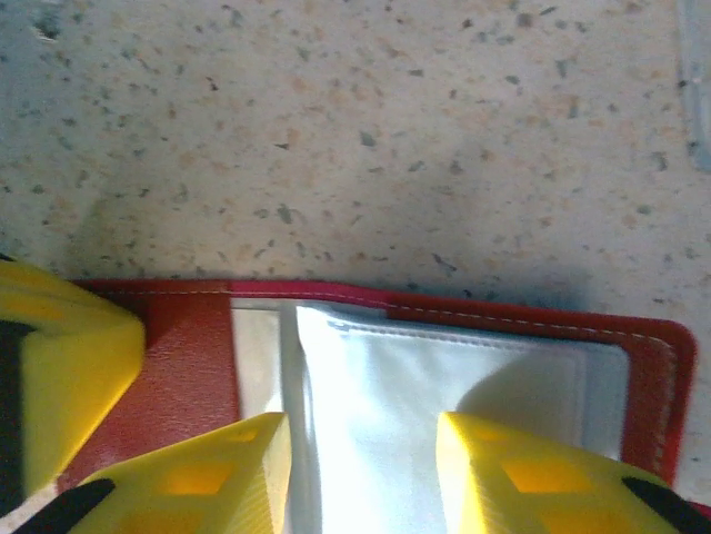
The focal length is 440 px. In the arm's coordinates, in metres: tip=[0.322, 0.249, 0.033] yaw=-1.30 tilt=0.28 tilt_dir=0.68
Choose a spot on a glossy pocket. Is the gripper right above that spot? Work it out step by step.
Glossy pocket: at (444, 373)
Where the gripper would land: (371, 394)
Error right in the picture ≈ 0.018 m
Error up in the picture ≈ 0.006 m
Picture right, in the arm's axes = (cos(yaw), sin(yaw)) = (cos(-1.30), sin(-1.30)) = (0.267, -0.964)
Picture up, in the arm's axes = (-sin(yaw), cos(yaw)) = (0.964, 0.267)
Move = error right · picture right + error up · picture up = 0.018 · (0.267, -0.964) + 0.006 · (0.964, 0.267) = (0.011, -0.016) m
Target = tip + move = (0.322, 0.249) + (0.011, -0.016) = (0.333, 0.233) m
Distance to move = √(0.011² + (-0.016)²) = 0.019 m
Lined up (within 0.02 m)? 0.019 < 0.02, so yes
